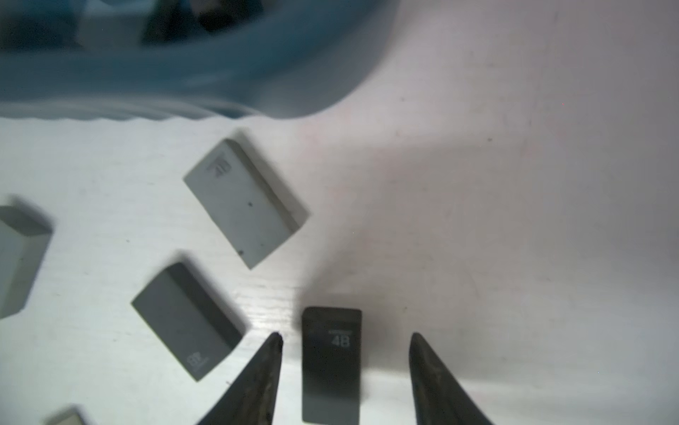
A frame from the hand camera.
Need the left-right offset of the black eraser seen at (331, 326) wrt the fingertips.
0.5 cm left.
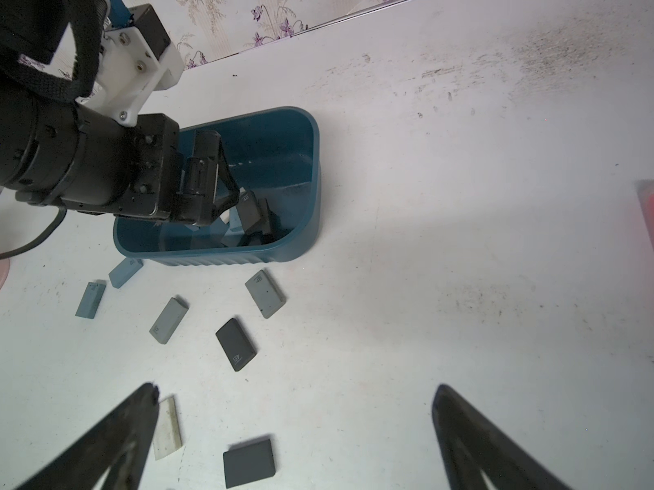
Need the left-right offset of the small blue eraser seen at (92, 297) wrt the fingertips.
[A] 27.0 cm left [B] 27.0 cm right
A
